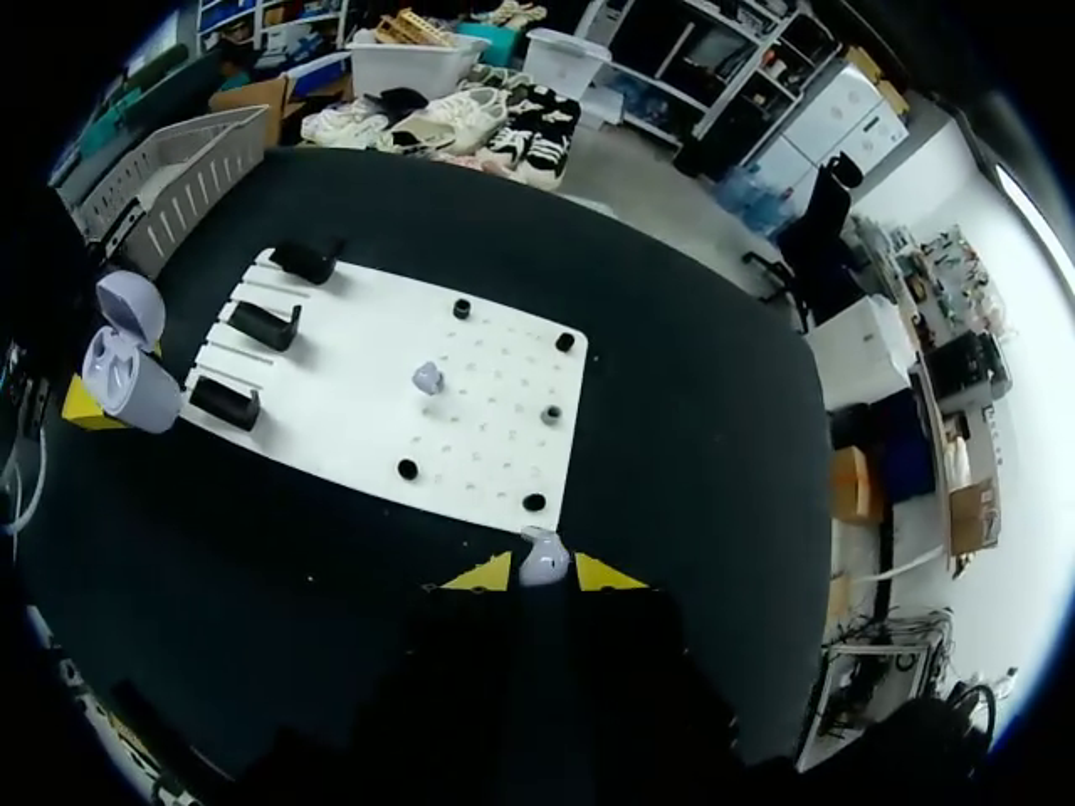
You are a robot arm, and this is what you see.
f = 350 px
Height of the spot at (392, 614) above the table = 0 centimetres
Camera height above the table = 23 centimetres
